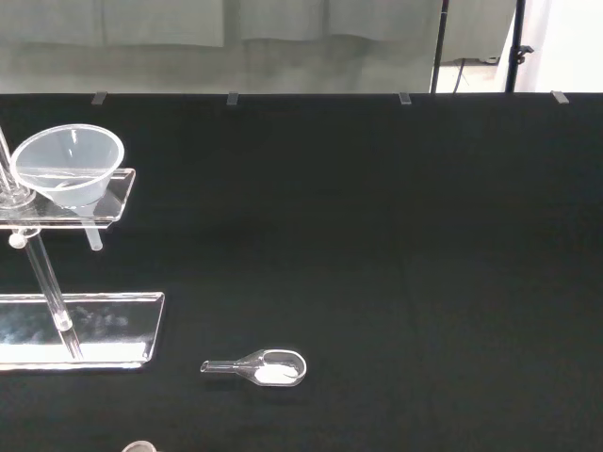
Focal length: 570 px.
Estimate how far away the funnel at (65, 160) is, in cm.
51.5
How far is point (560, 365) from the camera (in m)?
0.606
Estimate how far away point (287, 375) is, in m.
0.583
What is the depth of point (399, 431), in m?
0.544
